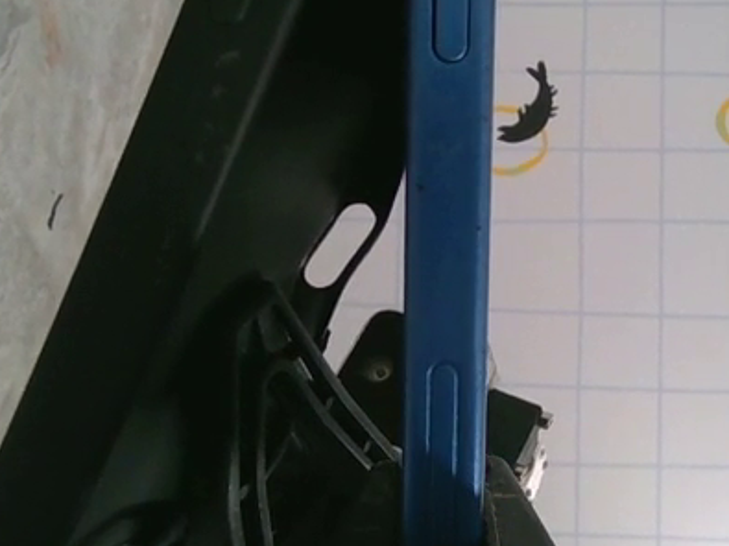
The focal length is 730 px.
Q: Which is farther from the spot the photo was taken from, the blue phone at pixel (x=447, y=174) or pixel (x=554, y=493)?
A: pixel (x=554, y=493)
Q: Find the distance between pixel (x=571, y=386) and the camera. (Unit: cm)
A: about 63.2 centimetres
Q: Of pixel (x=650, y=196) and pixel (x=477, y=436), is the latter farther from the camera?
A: no
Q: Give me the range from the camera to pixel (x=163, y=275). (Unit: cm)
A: about 9.3 centimetres
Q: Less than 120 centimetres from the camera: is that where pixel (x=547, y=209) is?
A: yes
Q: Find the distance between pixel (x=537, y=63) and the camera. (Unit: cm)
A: about 66.4 centimetres
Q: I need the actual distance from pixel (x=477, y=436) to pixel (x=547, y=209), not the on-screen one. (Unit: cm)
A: about 60.0 centimetres
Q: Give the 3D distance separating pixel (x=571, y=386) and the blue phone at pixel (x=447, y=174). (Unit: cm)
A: about 59.8 centimetres
